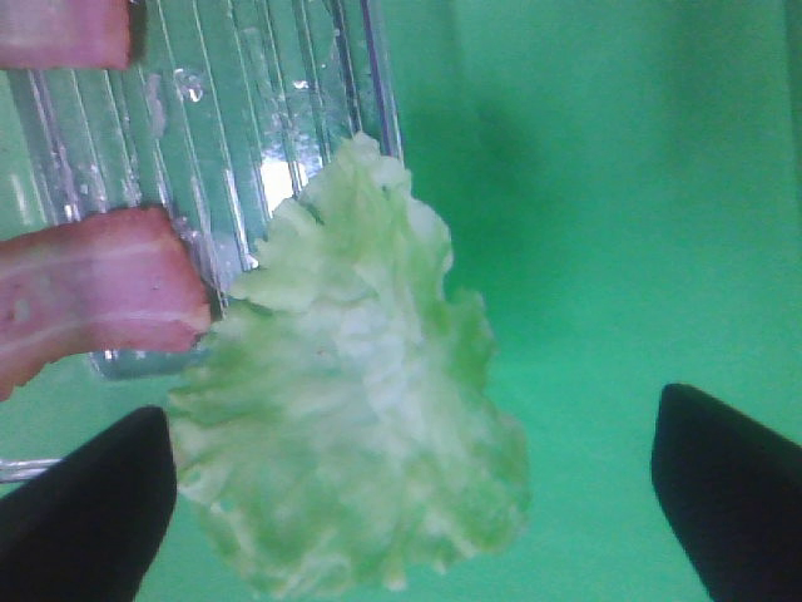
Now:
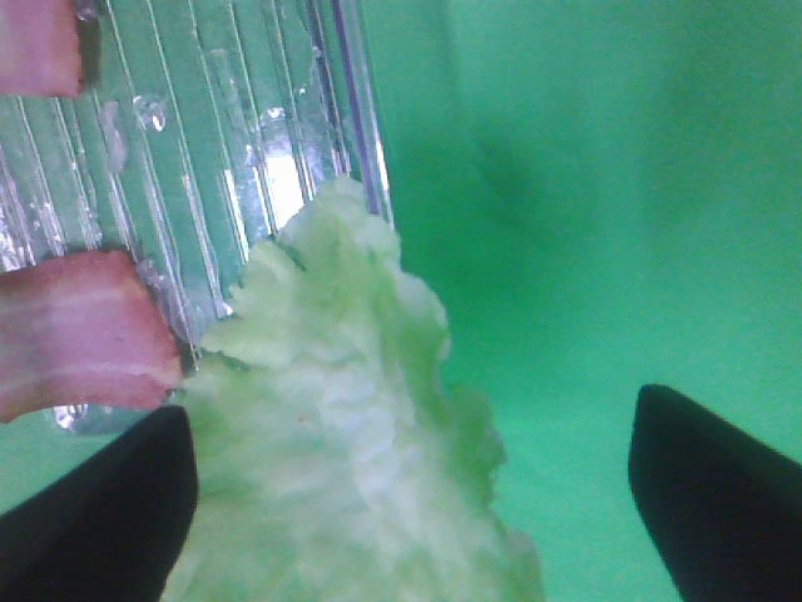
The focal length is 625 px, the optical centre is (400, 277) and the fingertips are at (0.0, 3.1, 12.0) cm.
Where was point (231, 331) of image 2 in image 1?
[256, 281]
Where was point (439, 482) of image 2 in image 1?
[441, 386]
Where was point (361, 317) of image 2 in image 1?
[375, 257]
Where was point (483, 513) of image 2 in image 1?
[478, 403]
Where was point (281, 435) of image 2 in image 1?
[301, 366]
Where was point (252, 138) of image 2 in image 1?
[278, 107]
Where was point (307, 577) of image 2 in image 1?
[326, 479]
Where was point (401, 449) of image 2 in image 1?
[408, 366]
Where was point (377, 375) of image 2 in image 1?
[388, 306]
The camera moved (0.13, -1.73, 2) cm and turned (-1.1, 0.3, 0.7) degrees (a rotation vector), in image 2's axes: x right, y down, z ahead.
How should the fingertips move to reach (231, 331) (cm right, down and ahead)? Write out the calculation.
Match in image 1: (256, 281)
Lens distortion: small
With the camera's turn undone = (256, 281) rotated by (1.1, -0.3, -0.7) degrees = (253, 271)
Disparity in y = 271 - 331 = -60 px
Pixels from centre = 271 - 277 = -6 px
Depth = (focal length * move down - pixels from centre * move ahead) / disparity = (625 * (-1.73) - (-6) * 2) / (-60) = (-1081.25 - (-12)) / (-60) = -1069.25 / (-60) = 17.8 cm
Right of the camera = (x - centre x) * depth / focal length = (231 - 400) * 17.8 / 625 = -4.8 cm
Down from the camera = (y - centre y) * depth / focal length = (331 - 277) * 17.8 / 625 = 1.5 cm
Offset = (right, down, depth) - fingertips = (-4.8, 1.5, 17.8) - (0.0, 3.1, 12.0) = (-4.8, -1.6, 5.8) cm
Between the fingers? no
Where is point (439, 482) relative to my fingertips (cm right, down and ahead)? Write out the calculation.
Match in image 1: (441, 386)
Lens distortion: small
With the camera's turn undone = (441, 386) rotated by (1.1, -0.3, -0.7) degrees = (439, 373)
Disparity in y = 373 - 482 = -109 px
Pixels from centre = 373 - 277 = 96 px
Depth = (focal length * move down - pixels from centre * move ahead) / disparity = (625 * (-1.73) - 96 * 2) / (-109) = (-1081.25 - 192) / (-109) = -1273.25 / (-109) = 11.7 cm
Right of the camera = (x - centre x) * depth / focal length = (439 - 400) * 11.7 / 625 = 0.7 cm
Down from the camera = (y - centre y) * depth / focal length = (482 - 277) * 11.7 / 625 = 3.8 cm
Offset = (right, down, depth) - fingertips = (0.7, 3.8, 11.7) - (0.0, 3.1, 12.0) = (0.7, 0.7, -0.3) cm
Between the fingers? yes
